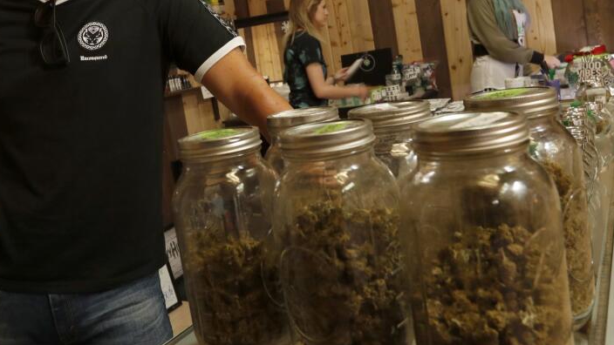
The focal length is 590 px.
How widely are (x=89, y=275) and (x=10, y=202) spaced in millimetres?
224

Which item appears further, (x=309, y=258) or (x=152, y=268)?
(x=152, y=268)

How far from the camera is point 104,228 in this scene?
1167mm

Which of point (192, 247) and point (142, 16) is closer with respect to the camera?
point (192, 247)

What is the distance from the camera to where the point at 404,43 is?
4.70 meters

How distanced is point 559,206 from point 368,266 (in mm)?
170

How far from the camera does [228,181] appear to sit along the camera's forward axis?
660 mm

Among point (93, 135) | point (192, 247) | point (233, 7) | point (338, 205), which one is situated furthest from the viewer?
point (233, 7)

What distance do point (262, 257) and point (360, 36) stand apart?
436 cm

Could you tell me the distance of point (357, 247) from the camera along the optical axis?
0.55 meters

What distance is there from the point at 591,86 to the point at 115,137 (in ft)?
5.94

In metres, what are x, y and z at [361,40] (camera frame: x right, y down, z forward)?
(0.44, -1.08, 4.83)

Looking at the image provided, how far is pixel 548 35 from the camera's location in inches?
167

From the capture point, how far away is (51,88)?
114cm

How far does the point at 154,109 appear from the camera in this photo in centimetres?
124

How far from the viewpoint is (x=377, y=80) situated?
4.35 m

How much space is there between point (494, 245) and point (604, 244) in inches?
19.0

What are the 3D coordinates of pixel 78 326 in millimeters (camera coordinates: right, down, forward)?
(-464, 312, 1189)

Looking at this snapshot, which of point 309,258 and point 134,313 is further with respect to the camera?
point 134,313

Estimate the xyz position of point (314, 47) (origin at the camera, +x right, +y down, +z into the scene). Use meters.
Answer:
(0.04, -0.77, 3.61)

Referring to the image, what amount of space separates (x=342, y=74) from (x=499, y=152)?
3.48m

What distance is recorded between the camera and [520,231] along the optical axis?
486 mm

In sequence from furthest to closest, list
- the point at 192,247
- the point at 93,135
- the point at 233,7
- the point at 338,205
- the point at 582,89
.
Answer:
the point at 233,7 → the point at 582,89 → the point at 93,135 → the point at 192,247 → the point at 338,205
